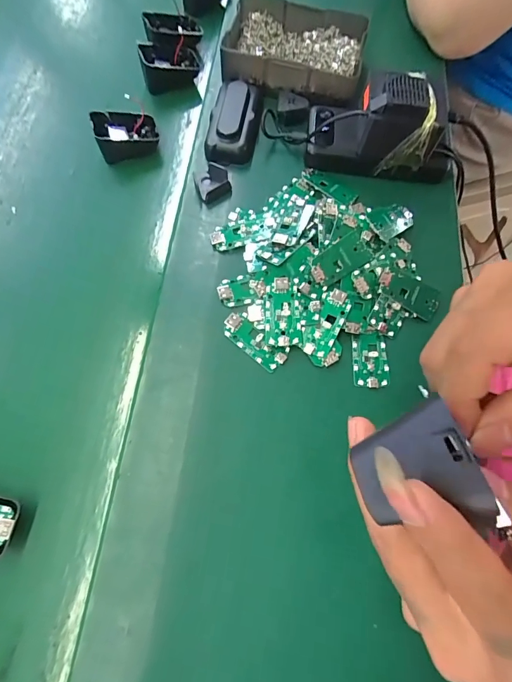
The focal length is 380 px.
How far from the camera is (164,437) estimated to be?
31.5cm

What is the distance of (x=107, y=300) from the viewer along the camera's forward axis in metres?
0.49

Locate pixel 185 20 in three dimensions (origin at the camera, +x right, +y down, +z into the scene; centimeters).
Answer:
(-9.3, -41.5, 49.8)

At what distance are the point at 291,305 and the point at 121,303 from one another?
0.836ft

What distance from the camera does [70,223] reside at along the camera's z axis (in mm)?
438

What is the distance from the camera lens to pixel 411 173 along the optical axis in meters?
0.42

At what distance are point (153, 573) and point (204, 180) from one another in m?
0.37

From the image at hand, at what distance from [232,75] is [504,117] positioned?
18.00 inches

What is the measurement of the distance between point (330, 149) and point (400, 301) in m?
0.18

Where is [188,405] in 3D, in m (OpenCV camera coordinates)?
(-0.058, 0.055, 0.325)

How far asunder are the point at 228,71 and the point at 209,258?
9.46 inches

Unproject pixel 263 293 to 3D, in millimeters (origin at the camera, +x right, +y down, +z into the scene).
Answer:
(7, -44, 358)

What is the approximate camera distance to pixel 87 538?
0.30 meters

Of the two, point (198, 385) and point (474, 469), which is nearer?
point (474, 469)

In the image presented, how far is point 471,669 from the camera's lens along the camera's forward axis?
5.46 inches

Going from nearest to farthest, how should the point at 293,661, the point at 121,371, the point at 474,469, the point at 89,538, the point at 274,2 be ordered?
the point at 474,469 < the point at 293,661 < the point at 89,538 < the point at 121,371 < the point at 274,2

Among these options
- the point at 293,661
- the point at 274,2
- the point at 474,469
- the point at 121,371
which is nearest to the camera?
the point at 474,469

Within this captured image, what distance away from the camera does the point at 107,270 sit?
477 millimetres

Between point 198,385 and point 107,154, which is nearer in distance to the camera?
point 198,385

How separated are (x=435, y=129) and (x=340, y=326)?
21.4 centimetres

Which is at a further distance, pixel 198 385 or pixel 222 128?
pixel 222 128

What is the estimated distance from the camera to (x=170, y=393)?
32.6 cm

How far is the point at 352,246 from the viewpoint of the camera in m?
0.36
